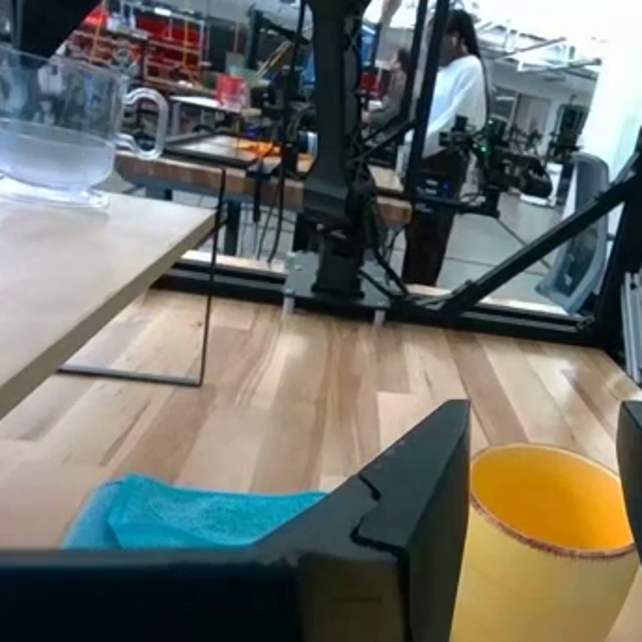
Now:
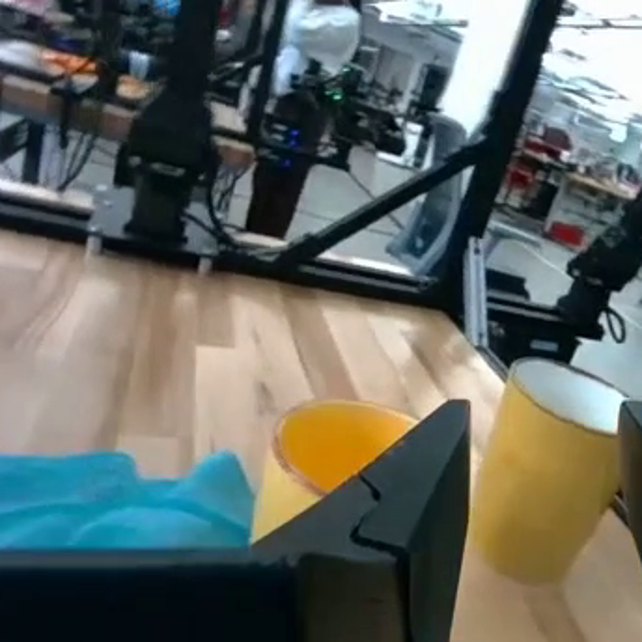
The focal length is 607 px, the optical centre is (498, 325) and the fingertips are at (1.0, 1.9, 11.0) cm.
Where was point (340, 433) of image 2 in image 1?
[519, 476]
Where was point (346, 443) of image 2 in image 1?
[526, 485]
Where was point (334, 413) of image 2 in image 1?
[512, 456]
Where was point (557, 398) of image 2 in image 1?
out of view
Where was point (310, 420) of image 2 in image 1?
[492, 465]
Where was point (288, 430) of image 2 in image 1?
[476, 475]
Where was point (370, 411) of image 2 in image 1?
[542, 452]
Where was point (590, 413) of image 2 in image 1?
out of view
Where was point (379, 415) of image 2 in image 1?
[551, 455]
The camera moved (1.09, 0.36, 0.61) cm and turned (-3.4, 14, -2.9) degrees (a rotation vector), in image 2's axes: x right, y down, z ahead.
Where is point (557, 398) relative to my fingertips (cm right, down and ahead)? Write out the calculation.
Match in image 1: out of view, so can't triangulate
Estimated depth ≈ 37.2 cm
Right of the camera = (x - centre x) · depth / focal length = (557 - 498) · 37.2 / 607 = 3.6 cm
Down from the camera = (y - centre y) · depth / focal length = (398 - 325) · 37.2 / 607 = 4.5 cm
From the fingertips = (right, down, depth) - fingertips = (3.6, 4.5, 37.2) - (1.0, 1.9, 11.0) = (2.6, 2.6, 26.2) cm
Between the fingers? no
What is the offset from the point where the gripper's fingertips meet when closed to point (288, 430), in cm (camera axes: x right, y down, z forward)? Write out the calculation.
Match in image 1: (476, 475)
Lens distortion: small
Without the rotation = (476, 475) rotated by (3.4, -14, 2.9) degrees = (317, 437)
Parallax in x = 317 - 288 = 29 px
Pixels from centre = 317 - 498 = -181 px
Depth = (focal length · move right - pixels from centre · move ahead) / parallax = (607 · 1.09 - (-181) · 0.61) / 29 = (661.63 - (-110.41)) / 29 = 772.04 / 29 = 26.6 cm
Right of the camera = (x - centre x) · depth / focal length = (288 - 498) · 26.6 / 607 = -9.2 cm
Down from the camera = (y - centre y) · depth / focal length = (430 - 325) · 26.6 / 607 = 4.6 cm
From the fingertips = (right, down, depth) - fingertips = (-9.2, 4.6, 26.6) - (1.0, 1.9, 11.0) = (-10.2, 2.7, 15.6) cm
Between the fingers? no
